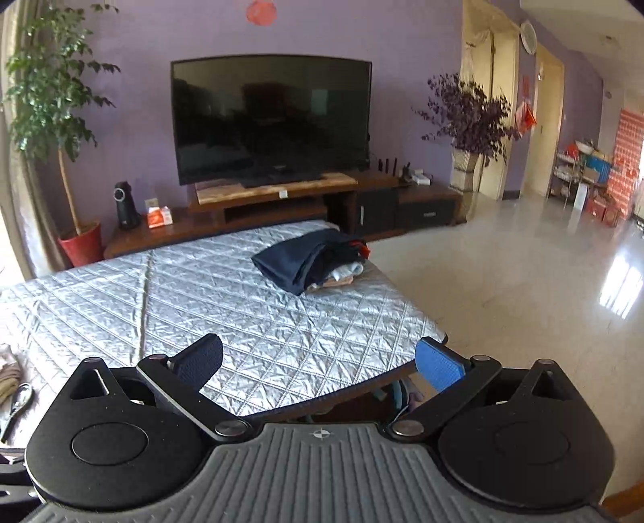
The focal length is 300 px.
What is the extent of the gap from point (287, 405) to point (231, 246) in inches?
21.91

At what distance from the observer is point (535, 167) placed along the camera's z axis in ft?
8.393

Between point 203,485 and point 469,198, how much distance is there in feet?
6.743

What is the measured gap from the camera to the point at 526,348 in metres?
0.919

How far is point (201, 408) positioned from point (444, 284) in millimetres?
1347

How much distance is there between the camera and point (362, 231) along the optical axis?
60.00 inches

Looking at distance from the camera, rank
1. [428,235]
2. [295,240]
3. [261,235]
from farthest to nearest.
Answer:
[428,235] > [261,235] > [295,240]

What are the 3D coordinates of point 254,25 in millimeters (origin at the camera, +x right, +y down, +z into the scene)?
(-339, -1220, 1114)

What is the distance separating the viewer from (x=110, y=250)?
110.9cm

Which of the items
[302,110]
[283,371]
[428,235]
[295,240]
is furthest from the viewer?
[428,235]

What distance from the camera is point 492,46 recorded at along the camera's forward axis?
1.763 meters

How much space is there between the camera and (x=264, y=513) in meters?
0.035

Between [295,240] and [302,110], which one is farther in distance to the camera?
[302,110]

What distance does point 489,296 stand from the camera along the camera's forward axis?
3.939ft

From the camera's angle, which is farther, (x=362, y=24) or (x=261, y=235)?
(x=362, y=24)

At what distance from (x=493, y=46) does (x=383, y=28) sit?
1391mm

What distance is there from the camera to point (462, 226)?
1.823m

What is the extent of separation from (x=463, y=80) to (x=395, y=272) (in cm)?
145.2

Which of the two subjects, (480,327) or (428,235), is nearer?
(480,327)

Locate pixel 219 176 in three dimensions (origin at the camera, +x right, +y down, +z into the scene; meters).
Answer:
(-0.473, -0.424, 1.293)

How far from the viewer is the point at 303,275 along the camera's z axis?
1.923ft

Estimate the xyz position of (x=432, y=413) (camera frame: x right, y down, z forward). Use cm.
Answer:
(2.6, 3.4, 6.1)

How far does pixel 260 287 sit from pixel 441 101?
1.734 m
